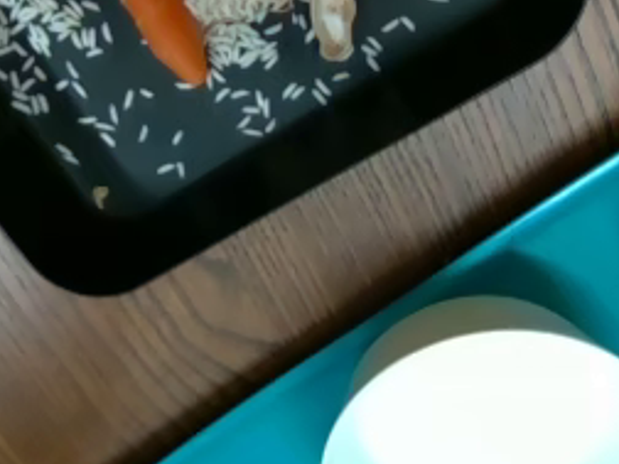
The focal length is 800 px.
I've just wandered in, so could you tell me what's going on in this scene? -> A black tray scattered with pale, rice-like grains sits on a brown surface, with a tapered orange object and a pale tan piece at its top edge. Beside it is a turquoise tray with a smooth white rounded object on it.
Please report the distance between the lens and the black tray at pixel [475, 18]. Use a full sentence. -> The black tray at pixel [475, 18] is at a depth of 254 mm.
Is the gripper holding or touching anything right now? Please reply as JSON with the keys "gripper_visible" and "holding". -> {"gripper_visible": false, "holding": null}
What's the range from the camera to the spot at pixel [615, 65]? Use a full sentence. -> The depth at the spot at pixel [615, 65] is 263 mm.
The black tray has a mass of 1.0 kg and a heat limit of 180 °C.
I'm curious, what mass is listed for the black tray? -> The black tray's listed mass is 1.0 kg.
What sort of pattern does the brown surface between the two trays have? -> Streaky wood grain
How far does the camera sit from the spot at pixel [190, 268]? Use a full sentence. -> The distance between the camera and the spot at pixel [190, 268] comes out to 295 mm.
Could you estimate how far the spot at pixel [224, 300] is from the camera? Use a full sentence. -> The camera is separated from the spot at pixel [224, 300] by 300 mm.
